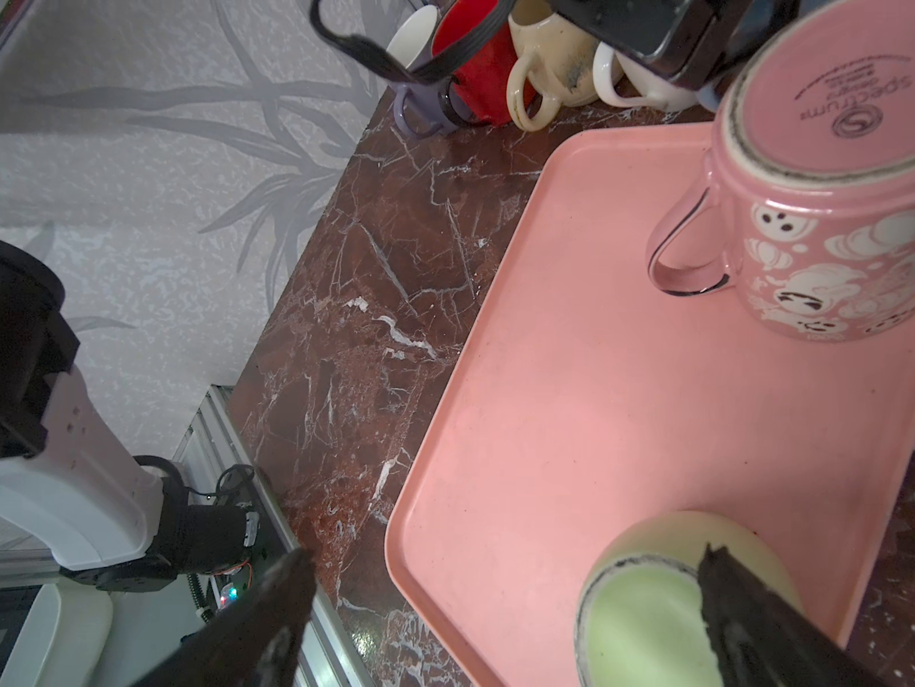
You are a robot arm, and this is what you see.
Q: Suppose the pink ghost-print mug seen at (880, 115) stays put and the red mug seen at (480, 79) is blown away from it. Would the red mug seen at (480, 79) drift to the right in the photo?
A: no
Q: For the pink ghost-print mug seen at (880, 115) and the red mug seen at (480, 79) to be equally far from the camera by moving only the red mug seen at (480, 79), should the red mug seen at (480, 79) go away from the camera or toward the camera?
A: toward the camera
Q: From the camera's view, is it false that the pink ghost-print mug seen at (880, 115) is to the left of the gripper?
A: yes
Q: Cutting a strip off one side of this photo to lose the red mug seen at (480, 79) but keep the white mug seen at (660, 96), which side should I cut, left or right?
A: left
